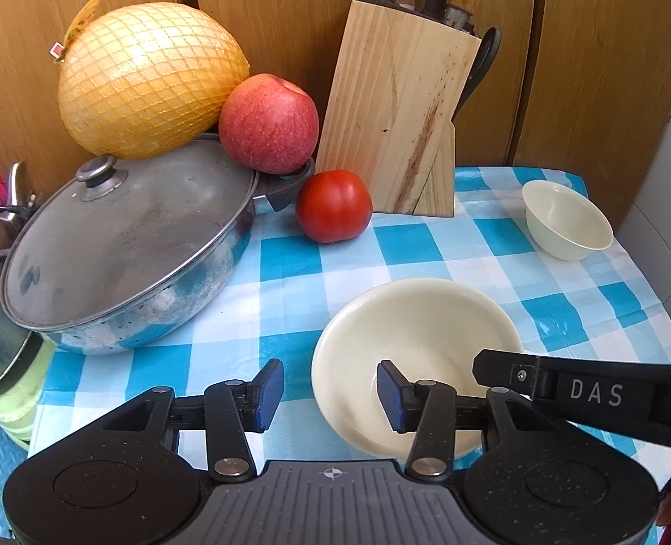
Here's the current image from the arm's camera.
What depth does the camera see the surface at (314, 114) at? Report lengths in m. The camera is 0.243 m from the surface at (314, 114).
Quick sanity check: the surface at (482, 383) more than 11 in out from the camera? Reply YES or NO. NO
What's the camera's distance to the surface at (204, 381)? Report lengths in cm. It's about 22.5 cm away.
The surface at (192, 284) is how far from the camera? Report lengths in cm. I'd say 21.0 cm.
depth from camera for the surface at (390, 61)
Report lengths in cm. 23.9 cm or so.
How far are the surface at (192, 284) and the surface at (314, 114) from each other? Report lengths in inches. roughly 6.2 in
